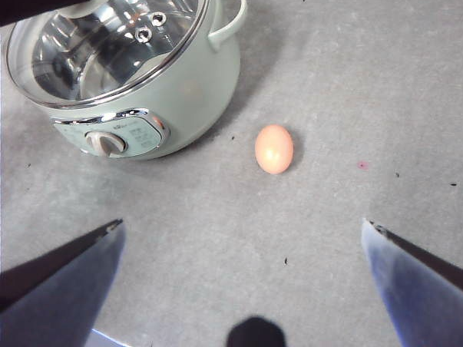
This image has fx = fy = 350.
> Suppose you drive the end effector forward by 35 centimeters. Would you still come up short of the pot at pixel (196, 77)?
Nope
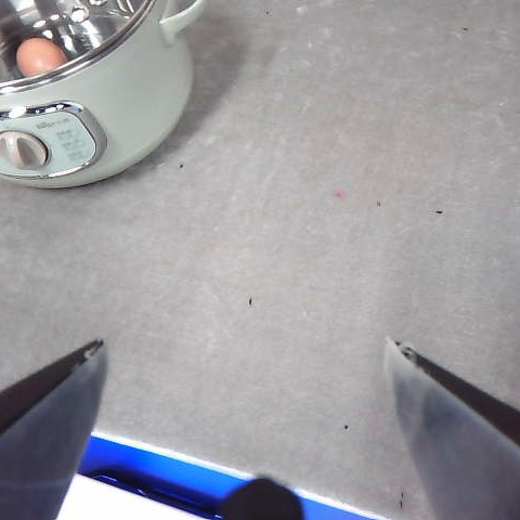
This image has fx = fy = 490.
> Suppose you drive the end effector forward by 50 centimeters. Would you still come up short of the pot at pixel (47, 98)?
Nope
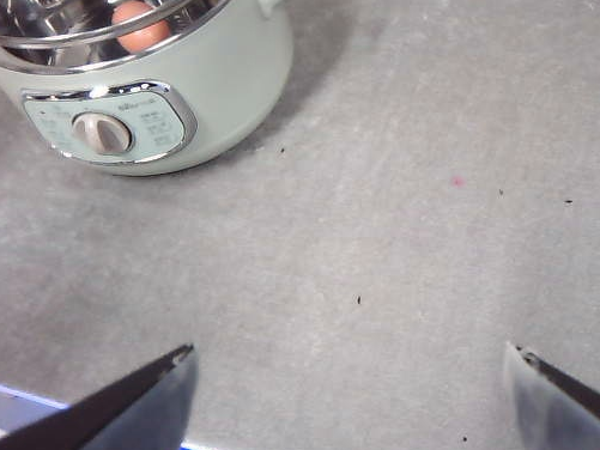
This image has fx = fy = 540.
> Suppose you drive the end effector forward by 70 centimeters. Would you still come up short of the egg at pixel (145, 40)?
Nope
